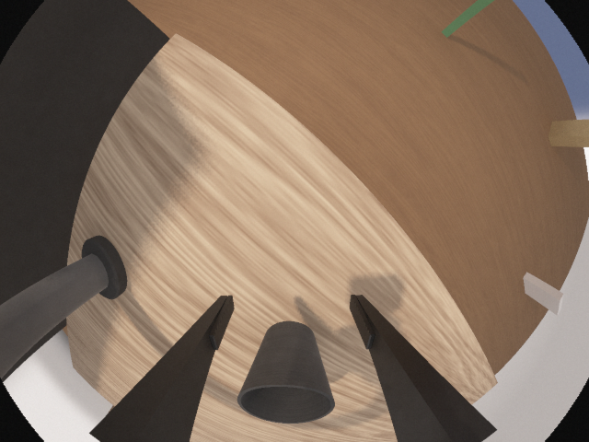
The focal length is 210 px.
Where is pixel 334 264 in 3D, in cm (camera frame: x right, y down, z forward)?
(3.8, 4.1, 19.2)

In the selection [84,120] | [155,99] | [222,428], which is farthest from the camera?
[222,428]

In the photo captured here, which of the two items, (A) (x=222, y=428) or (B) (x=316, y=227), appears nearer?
(B) (x=316, y=227)

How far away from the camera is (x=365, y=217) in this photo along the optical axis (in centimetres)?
18.1

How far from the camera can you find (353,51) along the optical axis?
890 millimetres

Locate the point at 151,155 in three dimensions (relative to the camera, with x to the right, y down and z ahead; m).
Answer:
(-0.148, -0.068, 0.172)

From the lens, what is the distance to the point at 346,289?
197 mm

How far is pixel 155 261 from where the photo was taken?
0.197 m

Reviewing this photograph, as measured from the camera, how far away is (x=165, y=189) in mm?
179

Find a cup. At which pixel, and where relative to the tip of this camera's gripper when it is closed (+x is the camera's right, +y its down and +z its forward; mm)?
(287, 367), offset (-4, 72, 33)

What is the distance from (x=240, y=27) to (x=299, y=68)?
1.702 ft

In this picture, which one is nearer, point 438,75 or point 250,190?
point 250,190

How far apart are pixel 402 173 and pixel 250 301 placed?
3.686 ft

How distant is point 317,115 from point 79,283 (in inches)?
44.05

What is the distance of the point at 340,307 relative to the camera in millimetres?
202

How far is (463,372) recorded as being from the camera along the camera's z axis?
0.245 meters

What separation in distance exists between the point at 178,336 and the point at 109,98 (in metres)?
0.447

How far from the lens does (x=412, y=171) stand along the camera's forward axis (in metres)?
1.038
